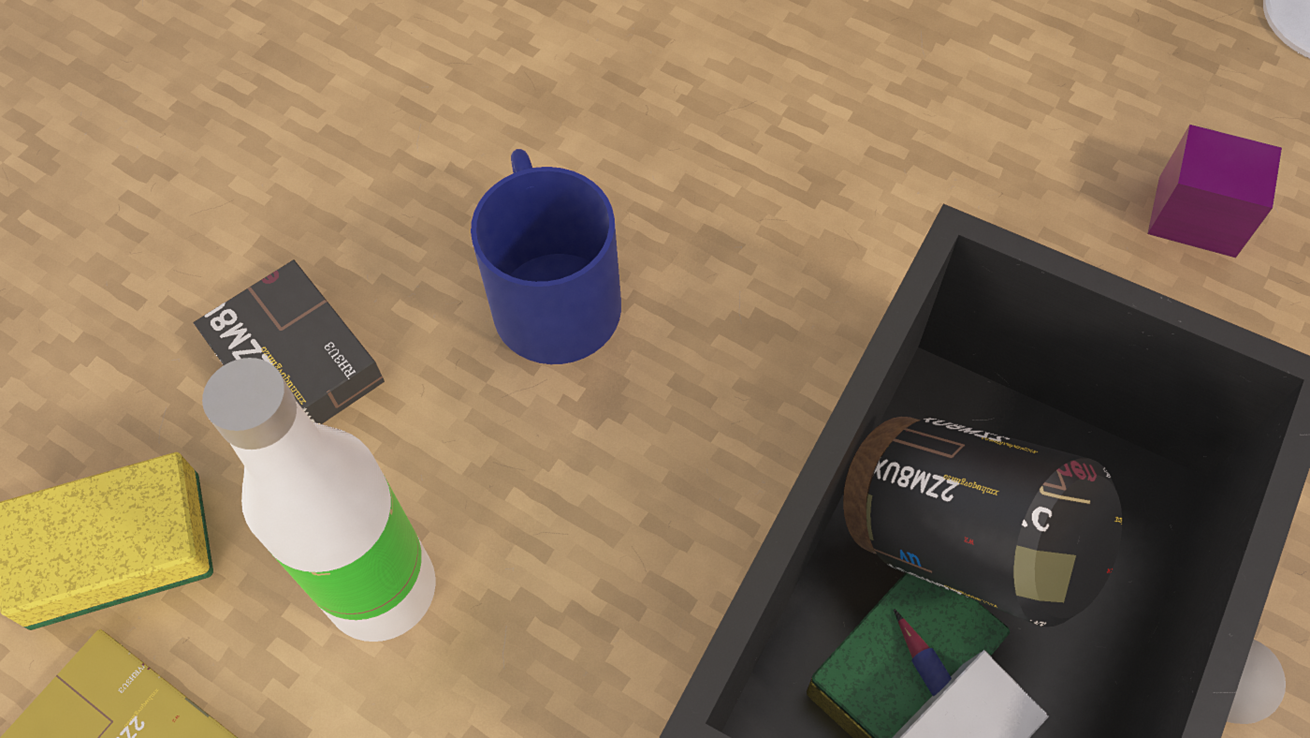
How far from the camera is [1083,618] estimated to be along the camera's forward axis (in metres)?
0.64

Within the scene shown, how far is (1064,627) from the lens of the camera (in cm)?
63.5

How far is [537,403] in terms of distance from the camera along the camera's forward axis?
2.310 feet

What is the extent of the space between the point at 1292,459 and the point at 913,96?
35.5 cm

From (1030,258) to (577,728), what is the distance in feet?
1.07

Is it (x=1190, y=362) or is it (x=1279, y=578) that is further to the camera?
(x=1279, y=578)

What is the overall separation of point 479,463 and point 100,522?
0.656 feet

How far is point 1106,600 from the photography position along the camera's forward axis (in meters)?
0.64

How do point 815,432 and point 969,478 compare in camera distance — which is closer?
point 969,478

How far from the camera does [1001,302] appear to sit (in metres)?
0.64

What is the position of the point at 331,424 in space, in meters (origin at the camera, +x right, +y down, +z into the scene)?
(-0.185, 0.032, 0.700)

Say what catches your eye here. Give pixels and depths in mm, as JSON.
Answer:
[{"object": "mug", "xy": [548, 245], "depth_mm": 738}, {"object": "box", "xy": [294, 341], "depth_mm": 695}]

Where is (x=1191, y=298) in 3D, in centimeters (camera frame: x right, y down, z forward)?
(32.0, -4.2, 72.9)

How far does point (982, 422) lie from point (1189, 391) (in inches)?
4.46

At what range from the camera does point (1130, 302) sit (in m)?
0.59

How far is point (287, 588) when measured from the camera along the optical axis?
65.5 centimetres

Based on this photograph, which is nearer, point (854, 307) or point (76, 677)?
point (76, 677)

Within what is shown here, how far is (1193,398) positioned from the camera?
2.040 feet
